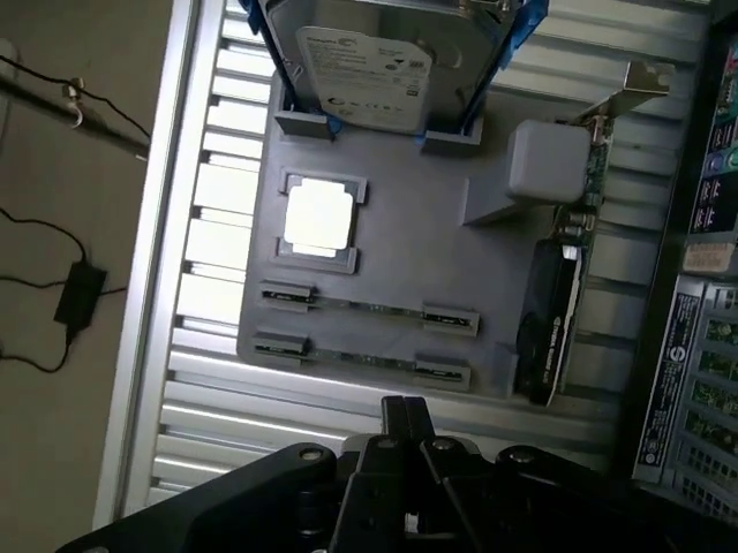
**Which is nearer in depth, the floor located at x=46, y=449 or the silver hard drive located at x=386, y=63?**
The silver hard drive, by the look of it.

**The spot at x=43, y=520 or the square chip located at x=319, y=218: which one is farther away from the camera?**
I'd go with the spot at x=43, y=520.

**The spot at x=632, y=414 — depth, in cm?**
30.7 cm.

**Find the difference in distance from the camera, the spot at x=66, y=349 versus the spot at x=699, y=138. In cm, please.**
by 92.1 cm

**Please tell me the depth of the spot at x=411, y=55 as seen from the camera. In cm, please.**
19.8 cm or so.

